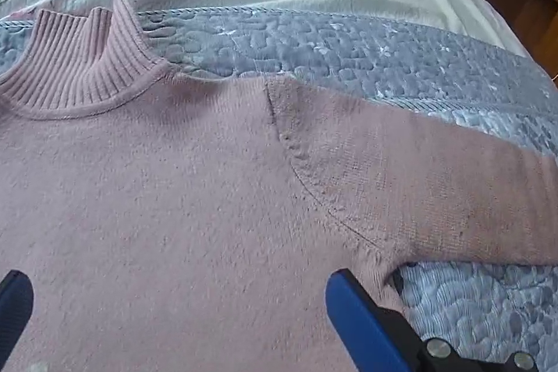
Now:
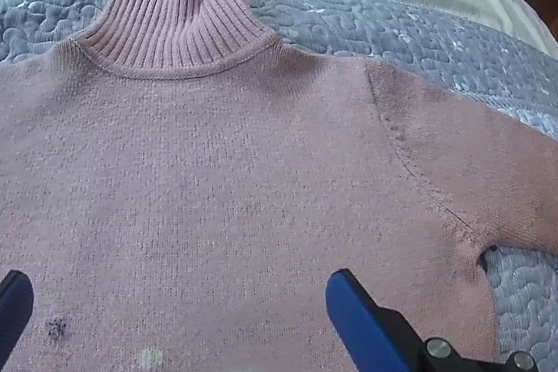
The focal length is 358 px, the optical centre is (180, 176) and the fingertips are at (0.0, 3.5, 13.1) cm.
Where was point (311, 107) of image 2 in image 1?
[205, 133]
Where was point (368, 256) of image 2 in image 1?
[251, 280]
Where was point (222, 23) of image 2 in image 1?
[118, 59]
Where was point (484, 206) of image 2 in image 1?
[397, 220]
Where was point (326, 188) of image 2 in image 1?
[212, 214]
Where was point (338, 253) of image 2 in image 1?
[219, 278]
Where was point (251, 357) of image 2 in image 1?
out of view
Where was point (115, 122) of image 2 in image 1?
[23, 161]
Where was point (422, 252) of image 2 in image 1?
[316, 274]
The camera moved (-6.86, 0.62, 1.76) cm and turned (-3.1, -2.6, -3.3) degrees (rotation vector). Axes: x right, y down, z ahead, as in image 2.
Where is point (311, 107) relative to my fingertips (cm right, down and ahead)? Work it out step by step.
Same point in image 1: (205, 133)
Lens distortion: too large to triangulate
Depth by eye ≈ 26.9 cm
Right of the camera ≈ 10.5 cm
Down from the camera ≈ -5.5 cm
Offset = (right, down, depth) − fingertips = (10.5, -5.5, 26.9) − (0.0, 3.5, 13.1) = (10.5, -9.0, 13.8) cm
Is that point where the fingertips would close? no
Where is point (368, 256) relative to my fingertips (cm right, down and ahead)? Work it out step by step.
Same point in image 1: (251, 280)
Lens distortion: too large to triangulate
Depth by eye ≈ 20.2 cm
Right of the camera ≈ 12.0 cm
Down from the camera ≈ 5.1 cm
Offset = (right, down, depth) − fingertips = (12.0, 5.1, 20.2) − (0.0, 3.5, 13.1) = (12.0, 1.6, 7.1) cm
Is that point where the fingertips would close? no
